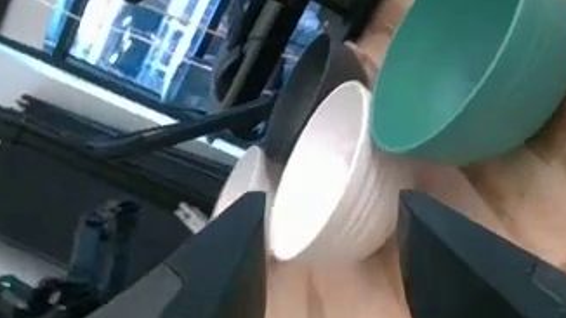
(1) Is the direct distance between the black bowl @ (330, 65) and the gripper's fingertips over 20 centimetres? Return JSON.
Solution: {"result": true}
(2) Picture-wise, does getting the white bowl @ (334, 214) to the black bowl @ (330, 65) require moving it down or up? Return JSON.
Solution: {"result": "up"}
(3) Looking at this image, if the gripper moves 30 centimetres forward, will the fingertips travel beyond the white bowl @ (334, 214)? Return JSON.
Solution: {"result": true}
